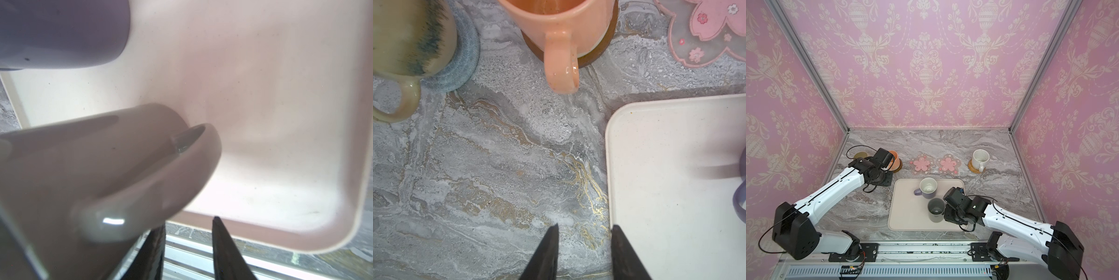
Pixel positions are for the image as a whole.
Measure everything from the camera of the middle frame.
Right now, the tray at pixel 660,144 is 148 millimetres from the gripper tips.
